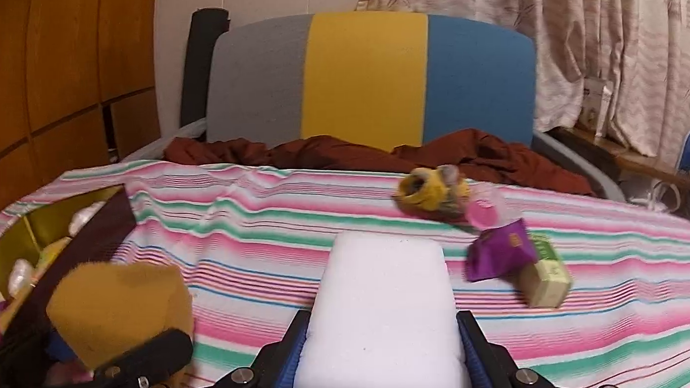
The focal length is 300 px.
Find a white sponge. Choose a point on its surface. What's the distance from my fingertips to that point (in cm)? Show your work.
Where the fingertips would meet: at (385, 319), depth ≈ 12.9 cm
White sponge: at (384, 325), depth ≈ 10.4 cm
Ahead = object depth − fingertip depth = 10.4 − 12.9 = -2.5 cm
Right of the fingertips ≈ 0.0 cm
Down from the fingertips ≈ -0.5 cm
Total distance = √(ahead² + right² + down²) = √((-2.5)² + 0.0² + (-0.5)²) = 2.5 cm
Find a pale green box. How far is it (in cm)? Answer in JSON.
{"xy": [546, 275], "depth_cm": 21.0}
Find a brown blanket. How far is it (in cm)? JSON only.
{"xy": [464, 157], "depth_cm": 54.7}
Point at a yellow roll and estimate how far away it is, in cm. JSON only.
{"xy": [429, 189], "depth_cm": 29.9}
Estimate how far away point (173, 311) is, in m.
0.115
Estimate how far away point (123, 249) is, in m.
0.232
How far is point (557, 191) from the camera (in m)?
0.547
